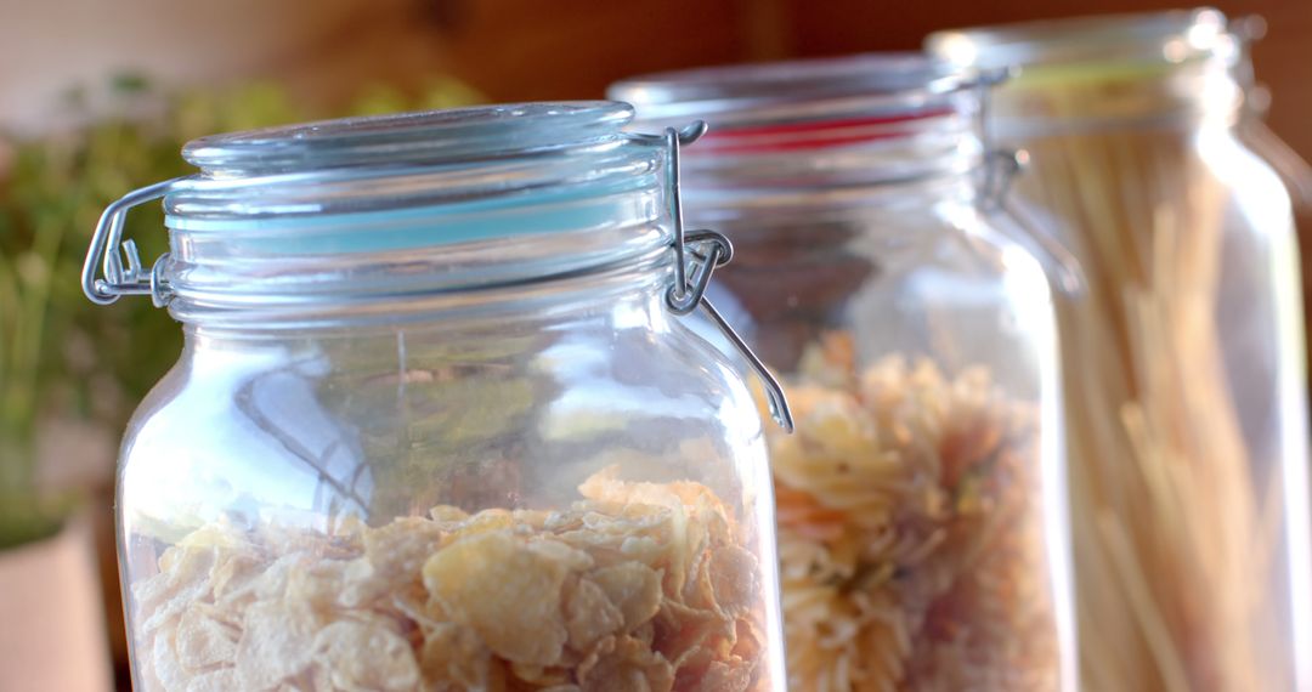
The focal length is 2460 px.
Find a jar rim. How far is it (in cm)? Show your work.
Location: (407, 136)
Edge pixels: (182, 157), (632, 117)
Span in pixels = √((632 - 182)² + (157 - 117)²) = 452 px
Real span ≈ 9.1 cm
Depth = focal length × real span / span in pixels = 2460 × 9.1 / 452 = 49.5 cm
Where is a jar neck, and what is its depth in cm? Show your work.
Location: (424, 256)
Edge pixels: (168, 279), (668, 232)
Span in pixels = √((668 - 168)² + (279 - 232)²) = 502 px
Real span ≈ 10.4 cm
Depth = focal length × real span / span in pixels = 2460 × 10.4 / 502 = 51.0 cm
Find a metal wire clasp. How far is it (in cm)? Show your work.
Location: (700, 273)
Edge pixels: (666, 131), (786, 430)
Span in pixels = √((786 - 666)² + (430 - 131)²) = 322 px
Real span ≈ 7.2 cm
Depth = focal length × real span / span in pixels = 2460 × 7.2 / 322 = 55.0 cm
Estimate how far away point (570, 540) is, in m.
0.504
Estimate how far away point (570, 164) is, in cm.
50.9
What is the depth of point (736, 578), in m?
0.533
